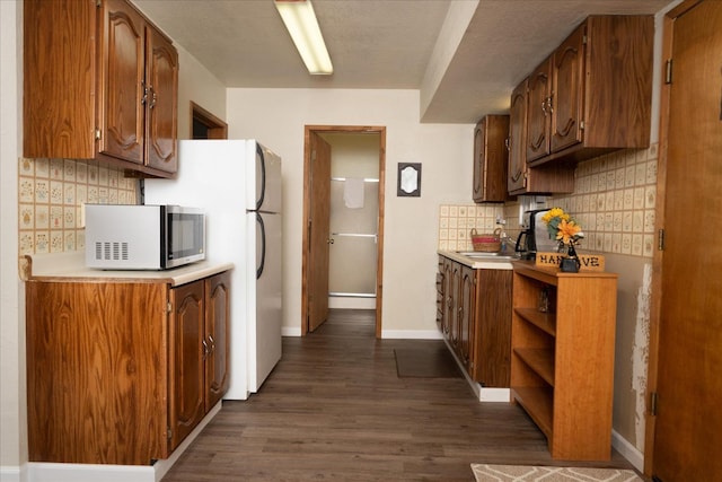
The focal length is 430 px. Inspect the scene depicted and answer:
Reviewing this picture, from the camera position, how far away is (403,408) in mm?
2646

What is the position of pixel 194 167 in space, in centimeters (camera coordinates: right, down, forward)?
(-103, -45, 264)

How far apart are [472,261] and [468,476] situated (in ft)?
4.36

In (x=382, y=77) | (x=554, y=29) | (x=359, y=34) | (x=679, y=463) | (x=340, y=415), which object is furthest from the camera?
(x=382, y=77)

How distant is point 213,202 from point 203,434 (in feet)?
4.34

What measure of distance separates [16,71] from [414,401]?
8.69 feet

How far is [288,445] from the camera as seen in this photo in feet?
7.14

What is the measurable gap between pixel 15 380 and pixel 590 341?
254 centimetres

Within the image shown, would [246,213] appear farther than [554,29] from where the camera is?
Yes

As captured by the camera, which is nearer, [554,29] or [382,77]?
[554,29]

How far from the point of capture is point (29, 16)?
5.76 ft

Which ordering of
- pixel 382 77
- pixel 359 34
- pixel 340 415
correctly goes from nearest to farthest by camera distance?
pixel 340 415, pixel 359 34, pixel 382 77

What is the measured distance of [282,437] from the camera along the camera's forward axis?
7.40ft

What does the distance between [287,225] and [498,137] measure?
2.16 metres

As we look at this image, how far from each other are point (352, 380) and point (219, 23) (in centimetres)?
265

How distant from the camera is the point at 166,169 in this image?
2.39 meters

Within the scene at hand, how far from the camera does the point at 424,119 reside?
159 inches

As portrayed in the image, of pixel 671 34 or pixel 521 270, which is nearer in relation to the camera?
pixel 671 34

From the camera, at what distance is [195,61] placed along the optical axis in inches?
139

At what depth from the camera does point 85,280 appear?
5.83 feet

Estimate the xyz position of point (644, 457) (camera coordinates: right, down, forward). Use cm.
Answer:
(129, 99, 195)

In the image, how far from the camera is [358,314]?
5.46 meters

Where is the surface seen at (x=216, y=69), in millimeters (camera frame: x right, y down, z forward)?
(-1278, -1512, 3770)
